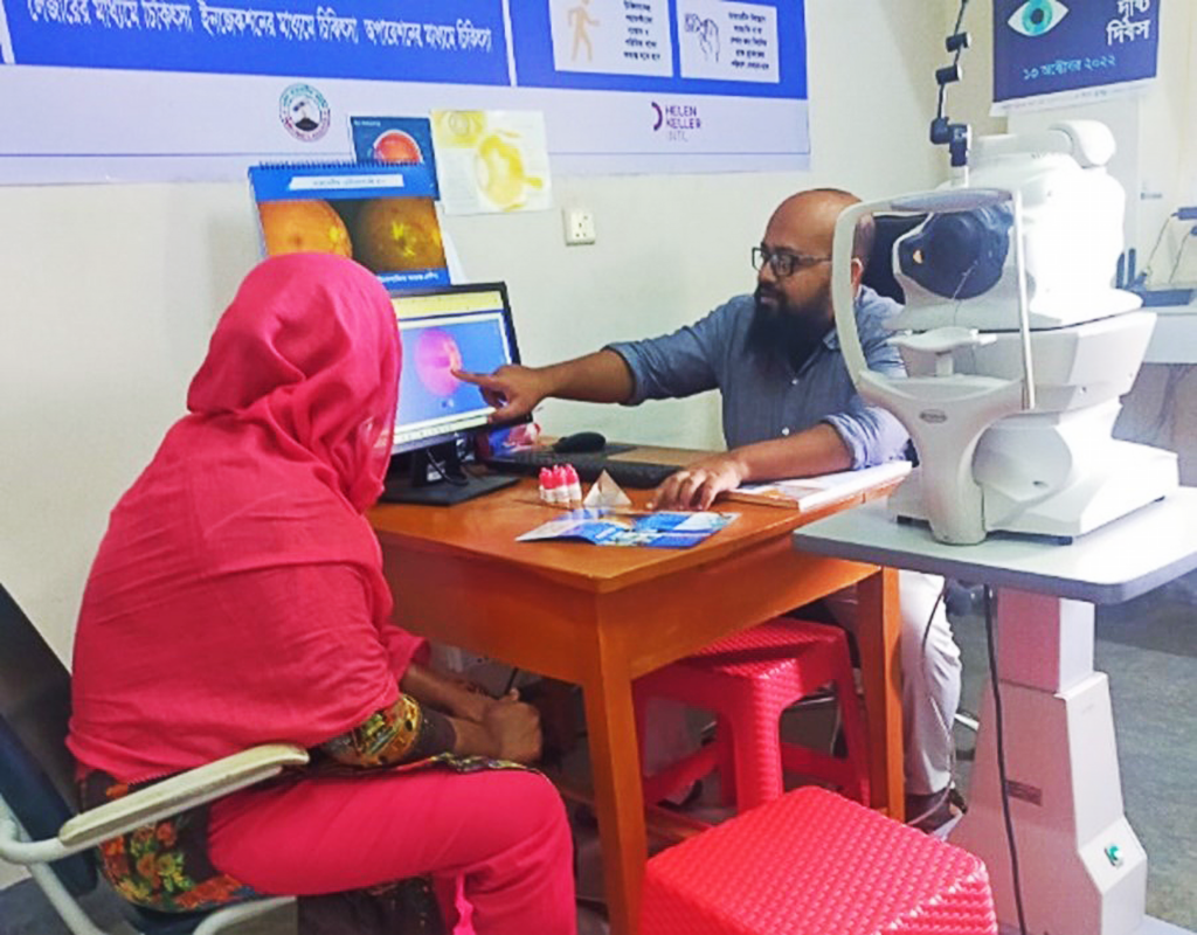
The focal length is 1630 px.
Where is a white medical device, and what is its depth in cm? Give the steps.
Pixel: (1011, 344)
Endpoints: (1004, 136), (1023, 531)
Apparent span = sqrt((1023 - 1004)^2 + (531 - 136)^2) = 395 px
Actual span ≈ 49.8 cm
Distance from the camera = focal length * actual span / apparent span = 1630 * 49.8 / 395 = 205.5 cm
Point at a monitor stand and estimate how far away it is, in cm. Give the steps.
Pixel: (443, 482)
Endpoints: (387, 482), (518, 478)
Apparent span = sqrt((518 - 387)^2 + (482 - 478)^2) = 131 px
Actual span ≈ 20.9 cm
Distance from the camera = focal length * actual span / apparent span = 1630 * 20.9 / 131 = 260.1 cm
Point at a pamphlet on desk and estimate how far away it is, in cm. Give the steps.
Pixel: (631, 527)
Endpoints: (516, 537), (737, 514)
Apparent span = sqrt((737 - 516)^2 + (537 - 514)^2) = 222 px
Actual span ≈ 30.4 cm
Distance from the camera = focal length * actual span / apparent span = 1630 * 30.4 / 222 = 223.2 cm
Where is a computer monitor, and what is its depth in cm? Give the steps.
Pixel: (441, 393)
Endpoints: (427, 500), (462, 288)
Apparent span = sqrt((462 - 427)^2 + (500 - 288)^2) = 215 px
Actual span ≈ 34.3 cm
Distance from the camera = focal length * actual span / apparent span = 1630 * 34.3 / 215 = 260.0 cm
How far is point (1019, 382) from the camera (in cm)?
199.2
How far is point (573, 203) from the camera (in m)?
3.121
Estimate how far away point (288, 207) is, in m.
2.557
